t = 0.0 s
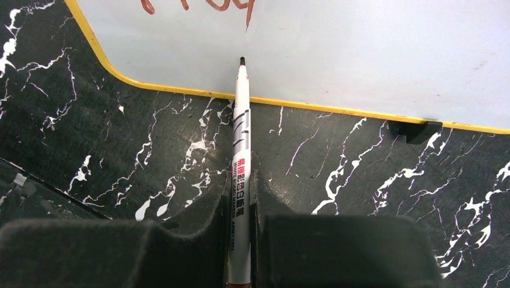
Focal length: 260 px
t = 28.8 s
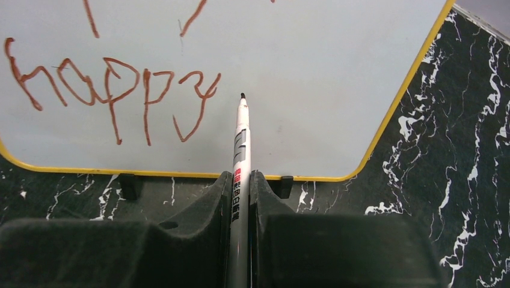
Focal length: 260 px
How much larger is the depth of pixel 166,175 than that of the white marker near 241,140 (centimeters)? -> ~11.2 cm
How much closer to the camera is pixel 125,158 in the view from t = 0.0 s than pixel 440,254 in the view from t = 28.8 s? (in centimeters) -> 9.9 cm
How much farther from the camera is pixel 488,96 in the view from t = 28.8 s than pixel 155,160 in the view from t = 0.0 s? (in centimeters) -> 19.9 cm
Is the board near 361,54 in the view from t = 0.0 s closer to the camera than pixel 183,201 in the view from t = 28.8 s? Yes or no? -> Yes
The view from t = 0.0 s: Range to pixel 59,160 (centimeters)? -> ~23.1 cm
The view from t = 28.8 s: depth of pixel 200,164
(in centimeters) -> ~26.0 cm
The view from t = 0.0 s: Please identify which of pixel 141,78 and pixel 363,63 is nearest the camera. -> Pixel 363,63
